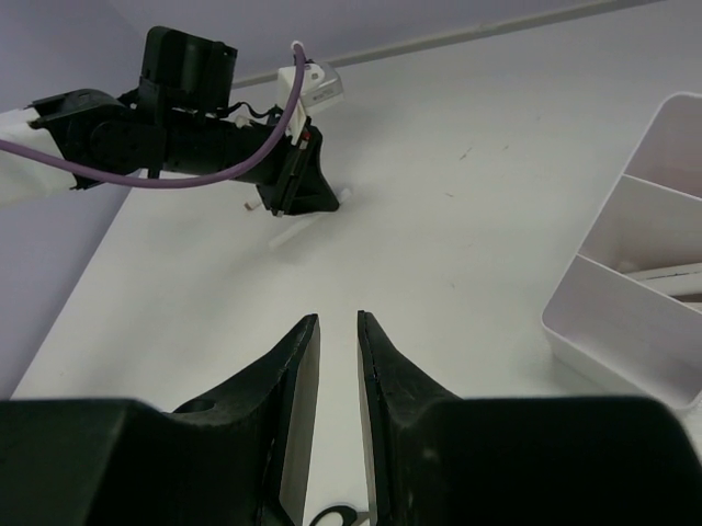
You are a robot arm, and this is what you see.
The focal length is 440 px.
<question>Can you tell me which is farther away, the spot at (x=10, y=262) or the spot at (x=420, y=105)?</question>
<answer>The spot at (x=10, y=262).</answer>
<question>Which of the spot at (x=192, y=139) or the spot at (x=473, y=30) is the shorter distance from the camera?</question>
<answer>The spot at (x=192, y=139).</answer>
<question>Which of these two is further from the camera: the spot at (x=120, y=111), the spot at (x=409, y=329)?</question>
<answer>The spot at (x=409, y=329).</answer>
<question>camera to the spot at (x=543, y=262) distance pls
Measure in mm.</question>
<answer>Approximately 378 millimeters.</answer>
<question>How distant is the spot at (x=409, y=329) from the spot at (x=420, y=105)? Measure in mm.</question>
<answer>Approximately 298 millimeters.</answer>
